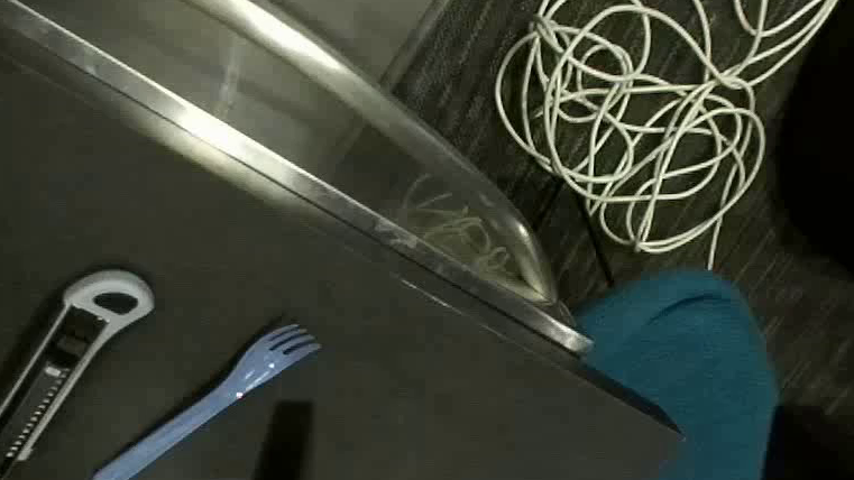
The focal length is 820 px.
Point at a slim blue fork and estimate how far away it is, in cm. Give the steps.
Position in the image: (286, 344)
Edges: (92, 479), (307, 331)
Apparent size = √((307 - 92)² + (479 - 331)²) = 261 px
Real size ≈ 15.9 cm
Depth = focal length · real size / apparent size = 820 · 15.9 / 261 = 50.0 cm
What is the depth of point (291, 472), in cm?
12.8
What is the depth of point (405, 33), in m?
1.24
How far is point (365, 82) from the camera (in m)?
0.51
